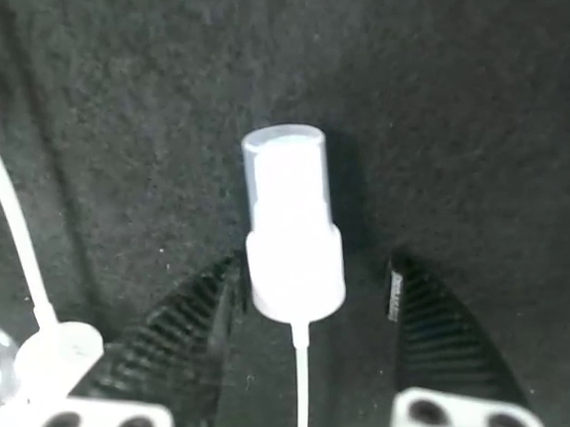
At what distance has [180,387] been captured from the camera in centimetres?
8.6

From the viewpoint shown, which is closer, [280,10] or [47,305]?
[280,10]

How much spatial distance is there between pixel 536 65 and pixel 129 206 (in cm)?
10.1

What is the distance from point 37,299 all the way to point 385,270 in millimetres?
95

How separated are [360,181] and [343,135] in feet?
0.042

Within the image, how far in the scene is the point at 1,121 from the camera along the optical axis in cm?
11.0

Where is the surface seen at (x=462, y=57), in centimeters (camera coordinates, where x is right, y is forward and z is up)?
(3.6, 9.3, 3.2)

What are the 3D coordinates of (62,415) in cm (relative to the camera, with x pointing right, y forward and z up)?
(-3.7, 7.6, -3.4)

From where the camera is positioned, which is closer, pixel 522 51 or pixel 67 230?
pixel 522 51

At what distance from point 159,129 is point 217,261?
0.039 metres

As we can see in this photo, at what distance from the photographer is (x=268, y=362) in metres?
0.146

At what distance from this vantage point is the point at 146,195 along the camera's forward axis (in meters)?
0.118

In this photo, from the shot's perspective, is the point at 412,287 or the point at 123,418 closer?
the point at 123,418

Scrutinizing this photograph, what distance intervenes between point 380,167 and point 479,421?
56 mm

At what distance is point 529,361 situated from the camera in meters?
0.134

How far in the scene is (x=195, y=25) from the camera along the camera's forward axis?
94 mm

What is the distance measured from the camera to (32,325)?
14.7cm

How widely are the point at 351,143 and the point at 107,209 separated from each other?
0.067m

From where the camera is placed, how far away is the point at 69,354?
0.135m

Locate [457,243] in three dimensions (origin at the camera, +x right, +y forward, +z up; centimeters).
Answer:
(4.4, 11.6, -0.8)

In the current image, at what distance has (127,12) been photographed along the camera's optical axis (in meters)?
0.094
